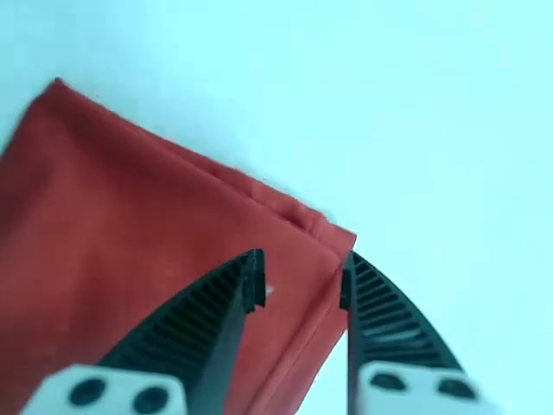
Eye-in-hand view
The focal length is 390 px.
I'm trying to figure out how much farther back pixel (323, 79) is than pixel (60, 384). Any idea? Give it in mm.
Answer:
Approximately 141 mm.
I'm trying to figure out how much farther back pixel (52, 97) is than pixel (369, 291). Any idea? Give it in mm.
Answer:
Approximately 75 mm.
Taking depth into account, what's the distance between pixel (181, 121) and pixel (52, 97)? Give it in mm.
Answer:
Approximately 59 mm.
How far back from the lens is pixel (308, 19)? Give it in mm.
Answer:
Approximately 216 mm.
